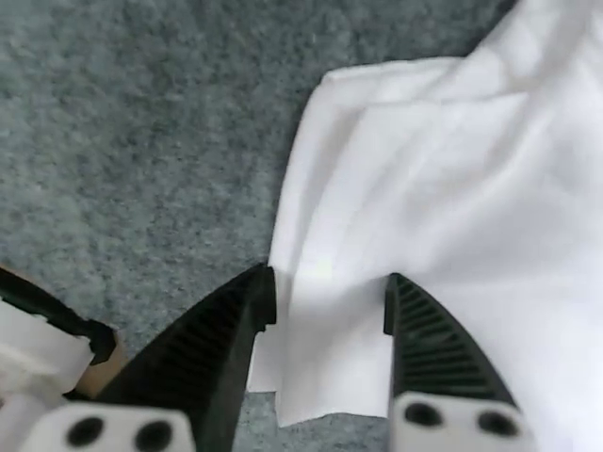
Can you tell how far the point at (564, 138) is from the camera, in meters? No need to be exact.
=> 0.09 meters
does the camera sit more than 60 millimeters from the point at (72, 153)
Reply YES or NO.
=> YES
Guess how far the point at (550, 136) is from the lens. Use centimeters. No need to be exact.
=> 9 centimeters
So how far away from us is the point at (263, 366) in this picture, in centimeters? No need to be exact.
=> 14 centimeters
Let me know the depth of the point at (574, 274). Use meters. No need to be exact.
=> 0.11 meters
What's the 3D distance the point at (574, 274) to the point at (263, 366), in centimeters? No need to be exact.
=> 10 centimeters
